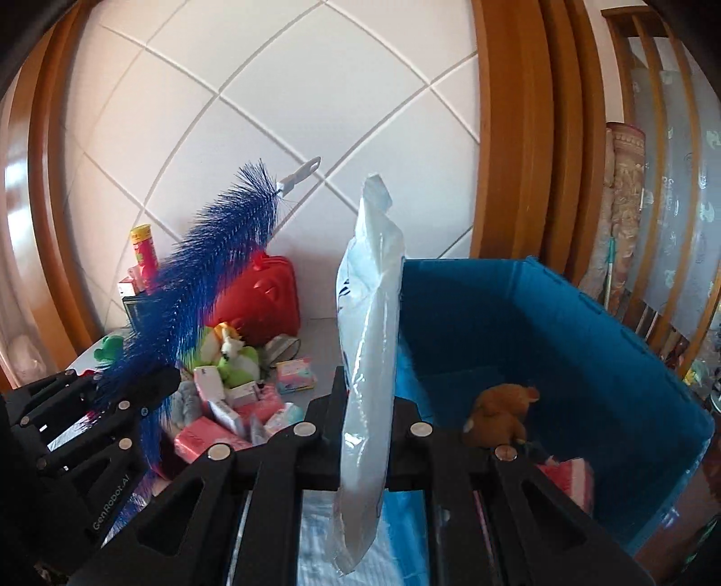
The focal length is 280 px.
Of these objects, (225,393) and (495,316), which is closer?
(225,393)

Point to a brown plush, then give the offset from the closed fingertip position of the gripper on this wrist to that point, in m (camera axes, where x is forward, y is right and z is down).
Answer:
(500, 413), offset (0.277, 0.242, 0.149)

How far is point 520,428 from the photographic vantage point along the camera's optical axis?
1.317 ft

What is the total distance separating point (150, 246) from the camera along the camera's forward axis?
2.040 ft

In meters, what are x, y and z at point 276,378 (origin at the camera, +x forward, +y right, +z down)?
(0.625, -0.199, 0.175)

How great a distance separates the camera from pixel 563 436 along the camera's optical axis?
0.387 meters

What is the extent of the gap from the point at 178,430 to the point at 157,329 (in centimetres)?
42.7

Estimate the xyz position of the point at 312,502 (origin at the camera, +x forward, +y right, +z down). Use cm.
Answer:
(37.9, -8.0, 33.4)

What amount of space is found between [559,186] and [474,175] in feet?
0.898

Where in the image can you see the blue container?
(586, 316)

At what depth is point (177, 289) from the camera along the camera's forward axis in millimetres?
123

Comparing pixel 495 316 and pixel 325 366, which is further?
pixel 325 366

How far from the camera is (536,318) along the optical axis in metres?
0.515

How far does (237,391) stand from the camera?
498 mm

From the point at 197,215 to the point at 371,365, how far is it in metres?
0.839

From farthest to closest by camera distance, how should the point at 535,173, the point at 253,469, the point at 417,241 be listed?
the point at 417,241 → the point at 535,173 → the point at 253,469

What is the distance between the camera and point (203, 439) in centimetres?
37.2

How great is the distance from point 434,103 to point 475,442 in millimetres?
836

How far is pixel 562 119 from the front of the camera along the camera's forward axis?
50.8cm

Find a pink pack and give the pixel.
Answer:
(568, 478)
